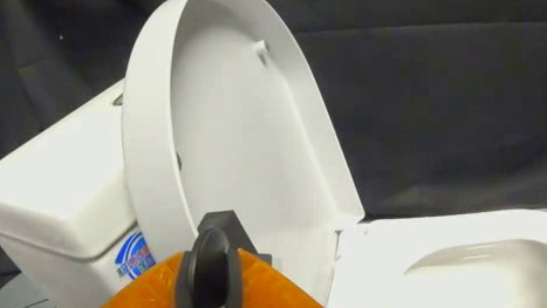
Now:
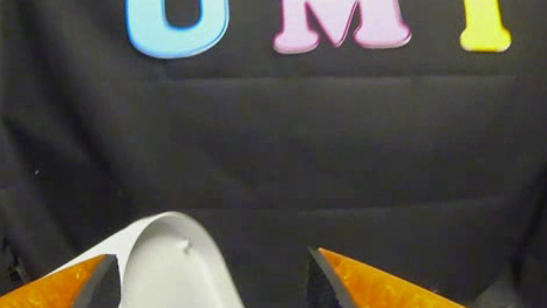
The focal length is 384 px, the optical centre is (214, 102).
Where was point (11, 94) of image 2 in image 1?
out of view
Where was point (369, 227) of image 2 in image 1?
[458, 52]
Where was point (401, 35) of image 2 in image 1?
out of view
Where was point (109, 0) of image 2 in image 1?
out of view
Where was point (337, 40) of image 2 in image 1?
out of view
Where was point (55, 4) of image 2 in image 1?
out of view
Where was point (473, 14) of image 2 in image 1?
out of view
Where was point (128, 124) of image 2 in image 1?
out of view
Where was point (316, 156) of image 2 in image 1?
out of view
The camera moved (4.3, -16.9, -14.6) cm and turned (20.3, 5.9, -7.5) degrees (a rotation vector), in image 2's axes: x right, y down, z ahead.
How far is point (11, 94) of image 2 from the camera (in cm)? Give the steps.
Same point in image 1: out of view, so can't triangulate
Estimated depth ≈ 111.6 cm
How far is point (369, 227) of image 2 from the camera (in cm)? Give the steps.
Same point in image 1: (458, 52)
Lens distortion: too large to triangulate
Estimated depth ≈ 87.8 cm
